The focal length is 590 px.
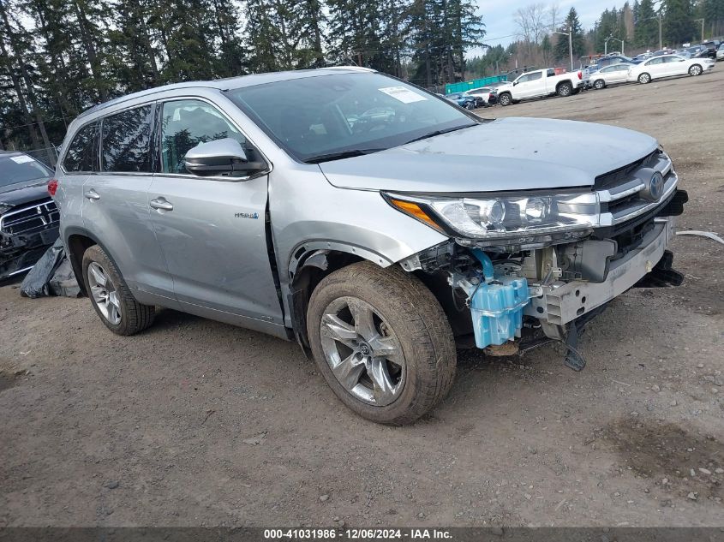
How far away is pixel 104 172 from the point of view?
4.67 meters

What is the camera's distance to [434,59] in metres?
71.2

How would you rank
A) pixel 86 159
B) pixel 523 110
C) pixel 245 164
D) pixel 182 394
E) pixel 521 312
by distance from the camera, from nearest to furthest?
pixel 521 312 → pixel 245 164 → pixel 182 394 → pixel 86 159 → pixel 523 110

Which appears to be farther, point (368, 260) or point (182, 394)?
point (182, 394)

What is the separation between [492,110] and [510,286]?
35.4 m

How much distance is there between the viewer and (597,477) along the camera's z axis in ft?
8.64

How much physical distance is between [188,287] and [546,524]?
8.97 feet

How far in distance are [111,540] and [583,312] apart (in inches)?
95.1

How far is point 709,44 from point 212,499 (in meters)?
71.9

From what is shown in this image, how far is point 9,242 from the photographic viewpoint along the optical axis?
25.8ft

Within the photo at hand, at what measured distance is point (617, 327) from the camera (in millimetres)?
3980

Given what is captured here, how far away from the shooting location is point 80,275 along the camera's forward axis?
5.45m

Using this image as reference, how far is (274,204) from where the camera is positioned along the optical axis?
129 inches

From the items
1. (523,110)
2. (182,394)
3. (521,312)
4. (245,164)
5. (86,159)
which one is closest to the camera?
(521,312)

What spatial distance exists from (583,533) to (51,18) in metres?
47.1

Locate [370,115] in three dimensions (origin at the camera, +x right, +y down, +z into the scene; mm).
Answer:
(55, -1006, 3828)

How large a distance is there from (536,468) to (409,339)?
84 cm

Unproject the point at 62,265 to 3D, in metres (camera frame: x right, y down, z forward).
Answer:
(-3.56, -0.06, 7.04)

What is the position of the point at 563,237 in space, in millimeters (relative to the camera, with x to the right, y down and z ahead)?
(896, -149, 2641)

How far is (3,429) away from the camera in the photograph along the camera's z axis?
389cm

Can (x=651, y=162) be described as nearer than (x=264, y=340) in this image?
Yes

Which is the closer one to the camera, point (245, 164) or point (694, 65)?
point (245, 164)

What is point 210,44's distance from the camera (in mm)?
50781
